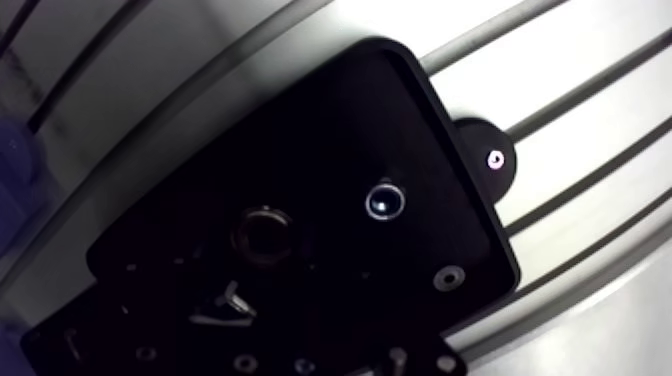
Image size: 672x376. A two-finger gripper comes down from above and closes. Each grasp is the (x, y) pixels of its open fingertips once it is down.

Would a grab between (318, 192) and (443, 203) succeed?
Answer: Yes

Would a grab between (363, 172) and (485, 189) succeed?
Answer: No

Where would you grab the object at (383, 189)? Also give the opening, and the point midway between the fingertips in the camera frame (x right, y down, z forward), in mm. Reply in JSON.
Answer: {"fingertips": [[342, 203], [425, 182]], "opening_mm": 39, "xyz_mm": [23, -3, 173]}

